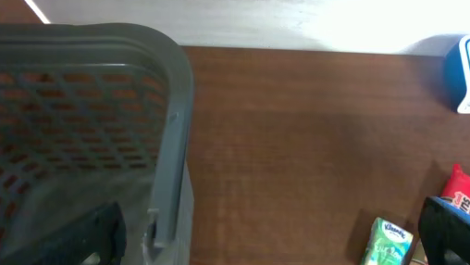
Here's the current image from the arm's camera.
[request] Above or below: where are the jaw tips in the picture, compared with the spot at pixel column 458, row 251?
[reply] Above.
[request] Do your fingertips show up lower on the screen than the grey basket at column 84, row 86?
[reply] Yes.
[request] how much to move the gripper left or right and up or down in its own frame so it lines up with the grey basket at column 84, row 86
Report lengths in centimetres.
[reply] 17.7 centimetres left, then 3.2 centimetres down.
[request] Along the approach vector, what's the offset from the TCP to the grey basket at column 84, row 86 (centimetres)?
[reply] Roughly 19.0 centimetres.
